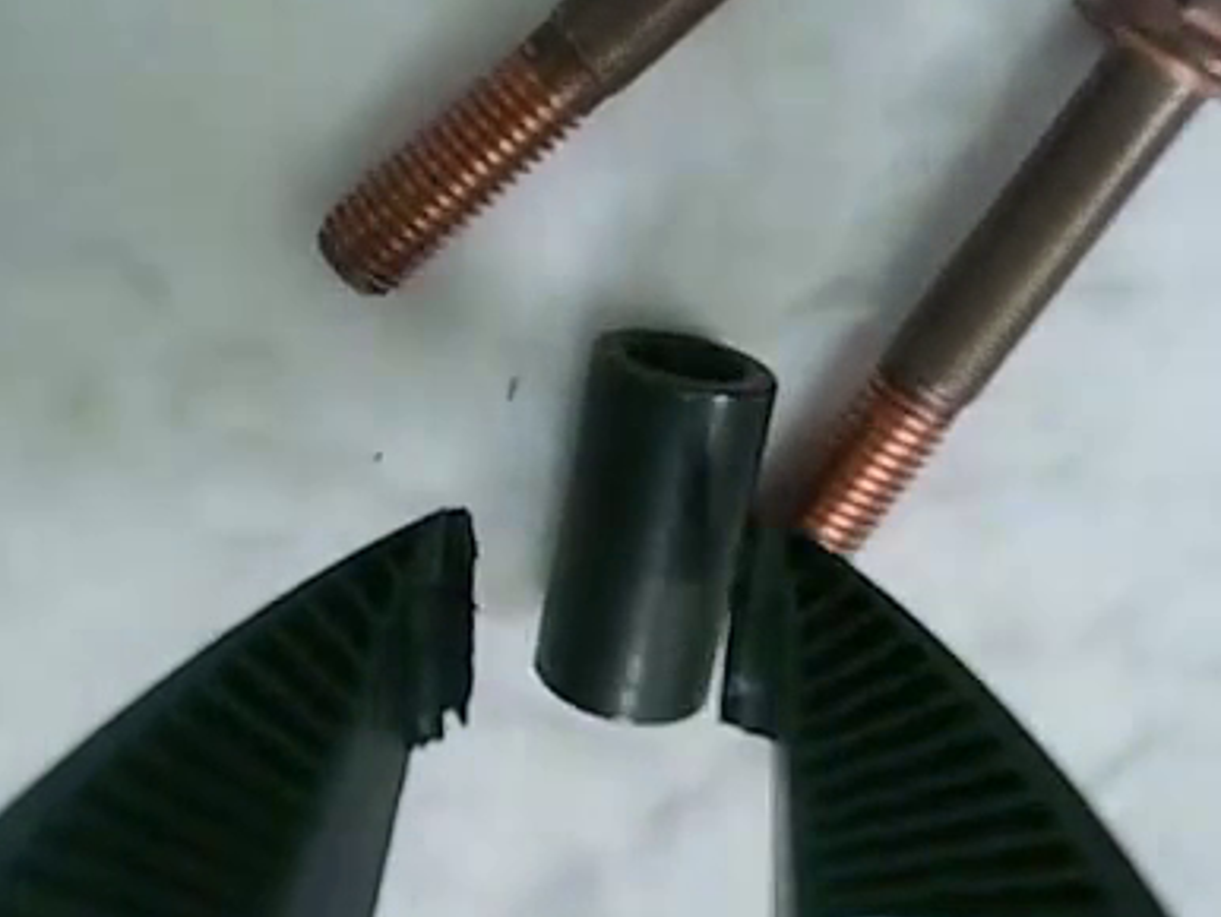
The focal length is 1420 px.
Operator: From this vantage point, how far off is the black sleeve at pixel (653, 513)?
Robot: 13.1 centimeters.
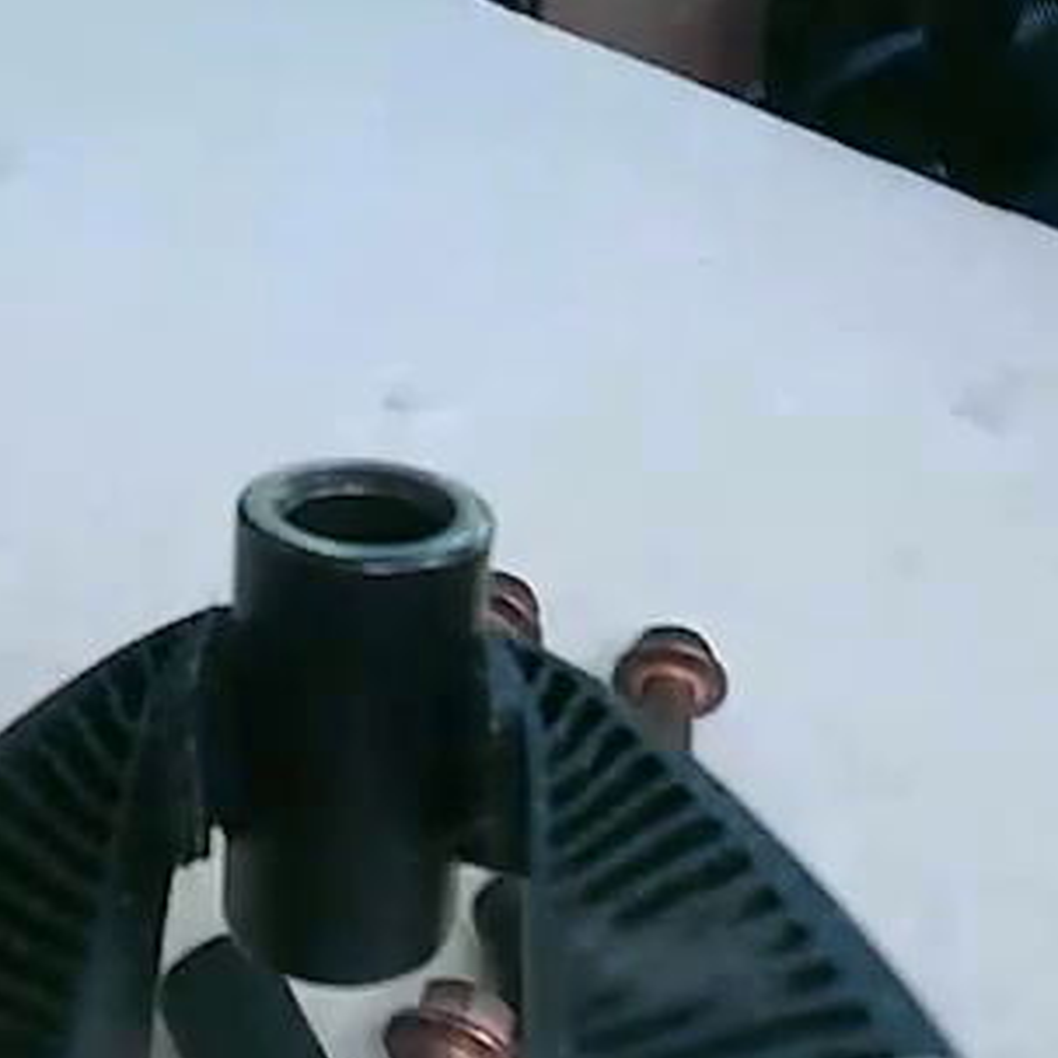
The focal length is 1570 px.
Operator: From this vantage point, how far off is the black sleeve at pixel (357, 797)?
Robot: 12.2 centimeters.
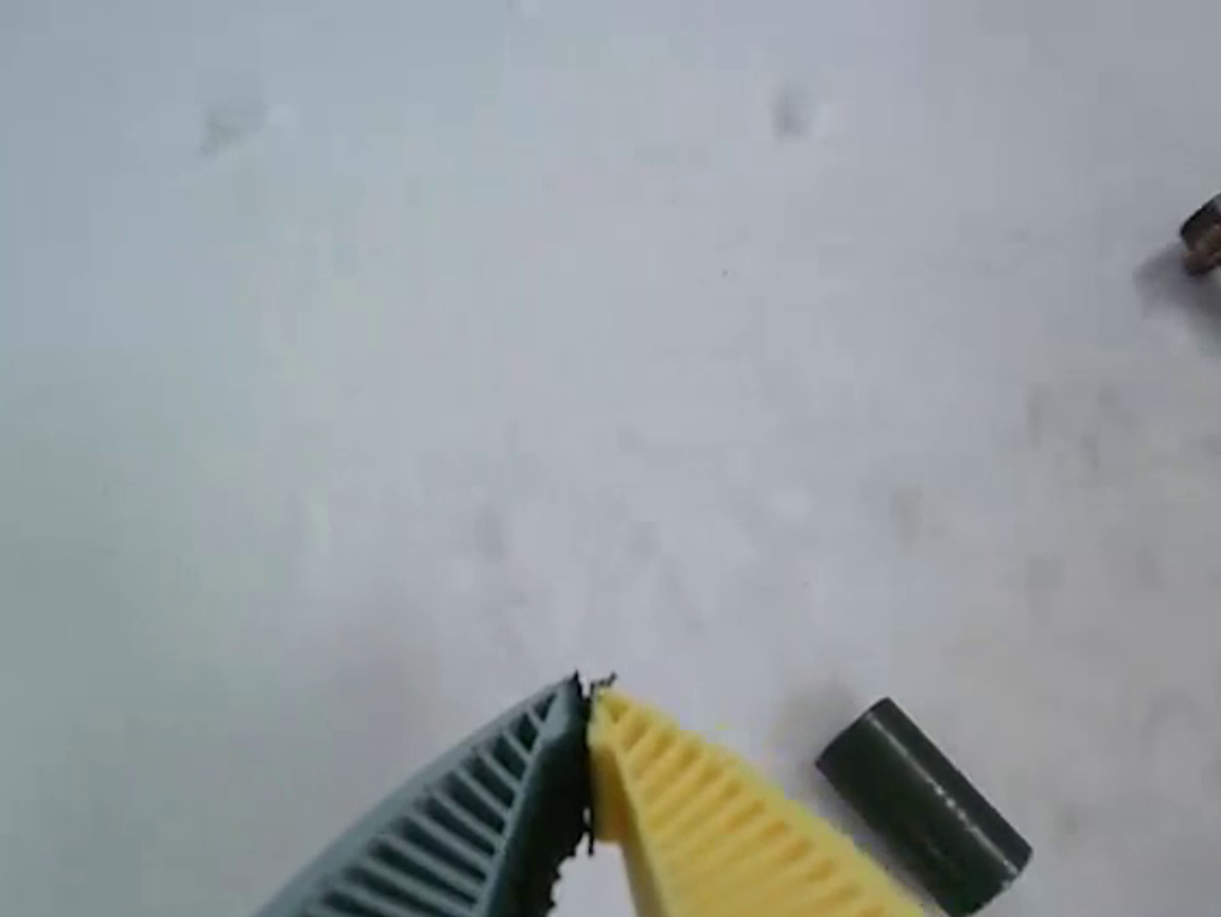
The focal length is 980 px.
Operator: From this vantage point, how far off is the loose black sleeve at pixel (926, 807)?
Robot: 16.0 centimeters.
